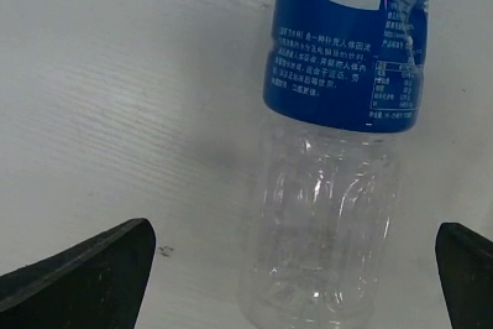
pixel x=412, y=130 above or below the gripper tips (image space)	above
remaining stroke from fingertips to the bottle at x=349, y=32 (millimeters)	61
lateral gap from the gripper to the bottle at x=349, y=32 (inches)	0.7 to the right
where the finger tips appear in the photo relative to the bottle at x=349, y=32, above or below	below
